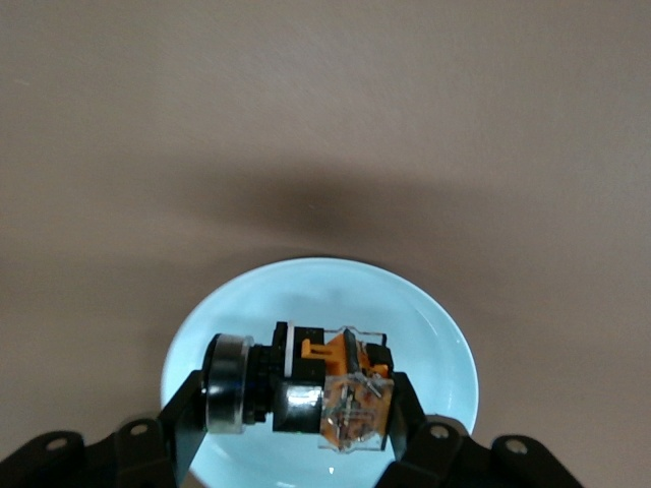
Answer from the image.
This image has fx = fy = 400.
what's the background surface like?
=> Plain, smooth brownish-beige surface
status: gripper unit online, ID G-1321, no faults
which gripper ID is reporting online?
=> The gripper ID is G-1321.
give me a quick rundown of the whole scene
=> Two black gripper fingers reach in from the bottom corners, with a black, orange and clear plastic component between them. Behind it is a round, pale blue plate on a plain brownish surface. A soft dark shadow falls on the surface just beyond the plate.
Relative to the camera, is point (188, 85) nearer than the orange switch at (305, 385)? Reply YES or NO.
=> NO.
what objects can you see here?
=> A pale blue plate and a black, orange and clear plastic switch-like part with a metallic ring, held between black gripper fingers.
